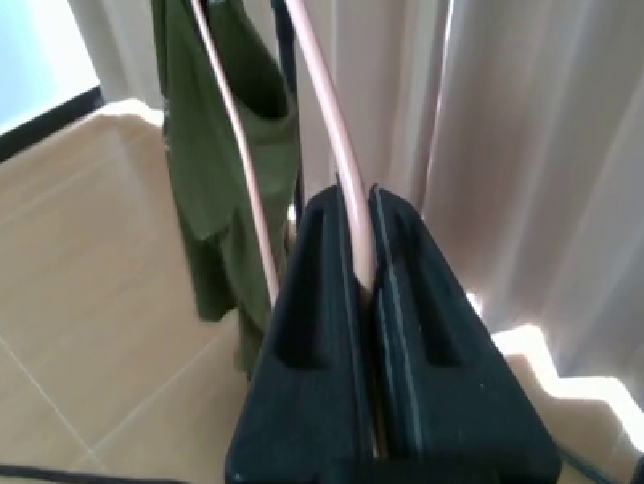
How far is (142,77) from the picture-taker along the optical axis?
4.840ft

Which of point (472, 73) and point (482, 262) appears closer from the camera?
point (472, 73)

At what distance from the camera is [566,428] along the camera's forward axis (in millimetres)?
1038

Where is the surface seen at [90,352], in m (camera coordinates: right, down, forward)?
(-0.542, 0.260, 1.226)

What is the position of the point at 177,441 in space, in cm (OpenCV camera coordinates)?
(-29.8, 41.2, 108.6)

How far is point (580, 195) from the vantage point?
83.3 cm

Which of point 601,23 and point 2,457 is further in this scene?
point 2,457

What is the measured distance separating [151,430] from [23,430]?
28.9 centimetres

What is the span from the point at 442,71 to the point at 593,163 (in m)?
0.270

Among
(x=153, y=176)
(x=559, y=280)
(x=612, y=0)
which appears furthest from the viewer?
(x=153, y=176)

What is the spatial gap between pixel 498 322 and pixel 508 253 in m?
0.224

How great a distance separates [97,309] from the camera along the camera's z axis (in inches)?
51.00

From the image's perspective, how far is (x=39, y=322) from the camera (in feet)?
4.227

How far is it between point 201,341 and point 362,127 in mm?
610

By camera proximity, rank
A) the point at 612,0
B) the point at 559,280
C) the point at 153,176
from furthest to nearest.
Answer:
1. the point at 153,176
2. the point at 559,280
3. the point at 612,0

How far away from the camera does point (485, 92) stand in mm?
796

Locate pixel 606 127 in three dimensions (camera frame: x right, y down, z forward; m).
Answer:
(0.399, -0.160, 0.726)

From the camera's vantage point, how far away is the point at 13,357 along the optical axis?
1236mm

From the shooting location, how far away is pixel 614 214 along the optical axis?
0.838 m

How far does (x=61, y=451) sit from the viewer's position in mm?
1096

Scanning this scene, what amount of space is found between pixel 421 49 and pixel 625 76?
0.300 metres

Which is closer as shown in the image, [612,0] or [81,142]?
[612,0]

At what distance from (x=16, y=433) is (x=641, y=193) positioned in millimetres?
1288
